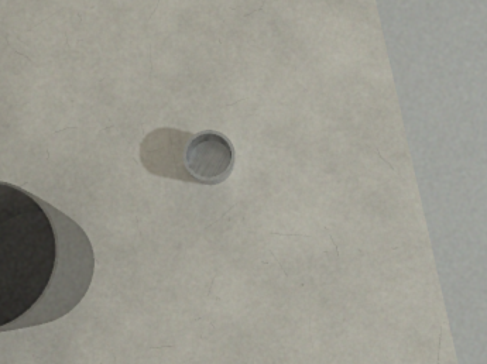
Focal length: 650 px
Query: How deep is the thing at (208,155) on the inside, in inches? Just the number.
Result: 0.6
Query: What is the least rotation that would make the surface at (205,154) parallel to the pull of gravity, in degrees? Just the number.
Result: 90
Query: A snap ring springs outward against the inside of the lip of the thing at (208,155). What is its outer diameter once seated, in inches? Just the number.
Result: 1.1
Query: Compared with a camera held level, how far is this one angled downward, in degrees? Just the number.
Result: 79
